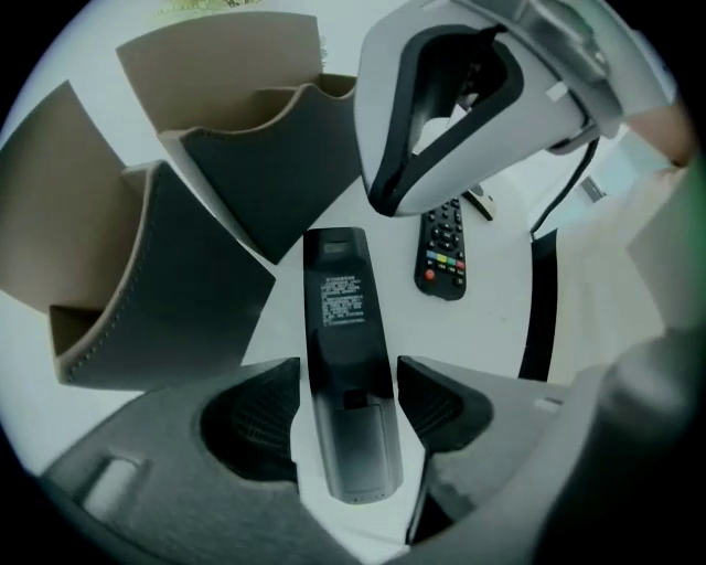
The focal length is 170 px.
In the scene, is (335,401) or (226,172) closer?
(226,172)

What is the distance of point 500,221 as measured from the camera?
0.593 ft

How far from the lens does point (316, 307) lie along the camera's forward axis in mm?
100

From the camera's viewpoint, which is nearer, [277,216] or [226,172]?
[226,172]

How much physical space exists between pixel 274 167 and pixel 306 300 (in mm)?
84

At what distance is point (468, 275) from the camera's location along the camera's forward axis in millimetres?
139

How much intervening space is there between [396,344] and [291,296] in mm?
83

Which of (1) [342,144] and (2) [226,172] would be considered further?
(1) [342,144]

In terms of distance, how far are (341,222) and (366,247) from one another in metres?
0.043

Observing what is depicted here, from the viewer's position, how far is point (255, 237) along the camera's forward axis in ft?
0.311

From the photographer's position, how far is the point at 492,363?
0.112m

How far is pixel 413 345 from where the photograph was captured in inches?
4.44

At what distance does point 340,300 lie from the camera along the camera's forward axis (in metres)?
0.102

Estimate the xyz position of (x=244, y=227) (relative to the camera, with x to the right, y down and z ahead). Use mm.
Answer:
(-64, -30, 85)

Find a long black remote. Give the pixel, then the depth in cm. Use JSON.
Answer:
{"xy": [343, 331], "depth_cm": 9.5}

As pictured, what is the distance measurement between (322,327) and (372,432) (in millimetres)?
67

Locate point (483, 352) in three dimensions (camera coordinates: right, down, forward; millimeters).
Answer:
(112, 63, 115)

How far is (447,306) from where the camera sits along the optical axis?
12.6 centimetres
